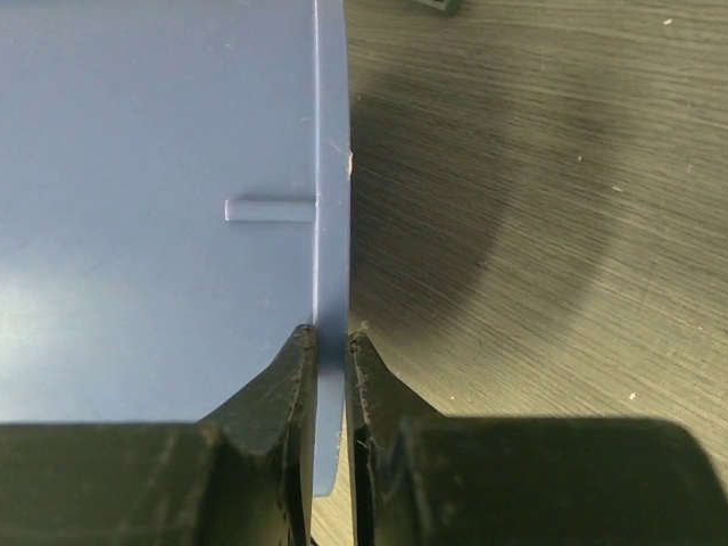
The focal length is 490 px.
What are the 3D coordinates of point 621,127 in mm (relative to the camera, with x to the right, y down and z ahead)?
(107, -61, 210)

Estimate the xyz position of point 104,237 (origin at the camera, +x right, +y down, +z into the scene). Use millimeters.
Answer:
(-75, -10, 138)

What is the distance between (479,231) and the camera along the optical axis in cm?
26.8

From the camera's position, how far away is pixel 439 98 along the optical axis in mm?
275

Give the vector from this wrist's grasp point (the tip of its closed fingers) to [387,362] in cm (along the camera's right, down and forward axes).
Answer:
(2.5, 4.1, 18.6)

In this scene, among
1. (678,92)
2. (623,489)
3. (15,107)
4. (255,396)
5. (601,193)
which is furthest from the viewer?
(601,193)

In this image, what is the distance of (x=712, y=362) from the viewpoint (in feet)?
0.65

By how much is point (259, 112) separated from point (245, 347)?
0.07m

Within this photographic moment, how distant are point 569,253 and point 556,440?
21.7 centimetres

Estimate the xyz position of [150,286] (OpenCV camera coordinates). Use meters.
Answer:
(-0.063, 0.004, 0.142)

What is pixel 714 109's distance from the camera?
186 mm

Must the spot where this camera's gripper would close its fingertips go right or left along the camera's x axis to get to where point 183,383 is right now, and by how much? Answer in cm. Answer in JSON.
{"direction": "left", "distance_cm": 4.6}

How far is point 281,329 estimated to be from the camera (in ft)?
0.48

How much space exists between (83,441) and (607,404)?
24.1 centimetres

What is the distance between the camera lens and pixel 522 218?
24.8cm

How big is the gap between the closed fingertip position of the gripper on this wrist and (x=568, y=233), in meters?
0.14

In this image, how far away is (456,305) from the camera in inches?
11.26

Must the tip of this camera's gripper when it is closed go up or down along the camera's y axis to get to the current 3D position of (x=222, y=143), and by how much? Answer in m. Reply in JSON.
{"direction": "up", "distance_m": 0.056}

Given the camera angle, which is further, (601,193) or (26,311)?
(601,193)

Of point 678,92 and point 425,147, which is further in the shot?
point 425,147

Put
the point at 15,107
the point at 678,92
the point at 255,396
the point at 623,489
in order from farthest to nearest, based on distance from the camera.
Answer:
the point at 678,92 > the point at 15,107 > the point at 255,396 > the point at 623,489

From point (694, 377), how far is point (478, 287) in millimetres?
106

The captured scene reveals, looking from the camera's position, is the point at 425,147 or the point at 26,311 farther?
the point at 425,147

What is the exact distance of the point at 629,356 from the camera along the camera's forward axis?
8.65 inches

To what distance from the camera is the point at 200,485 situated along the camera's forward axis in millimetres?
31
